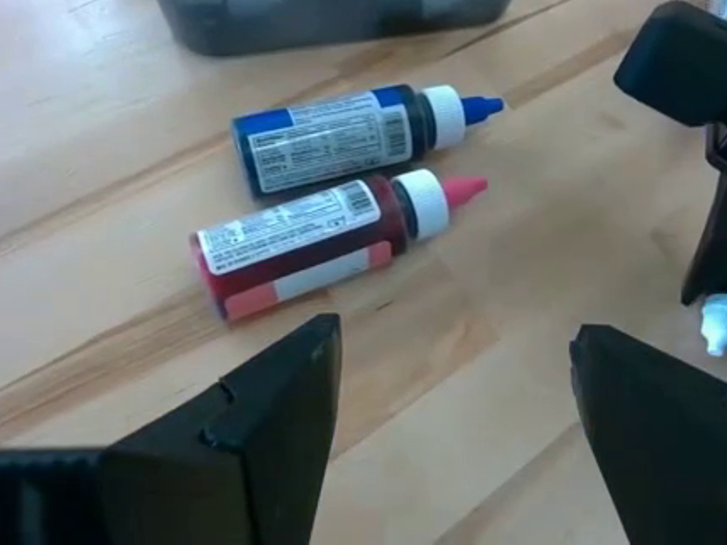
Q1. The arm must reach the red bottle near (279, 253), starting from the white cap near (418, 180); which direction across the image is that, right or left? Format: JSON
A1. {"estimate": "left"}

Q2. Putting the stray bottle near (306, 145) into the spot the white cap near (418, 180) currently occupies means moving it which way in the image, right or left? Format: JSON
A2. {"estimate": "right"}

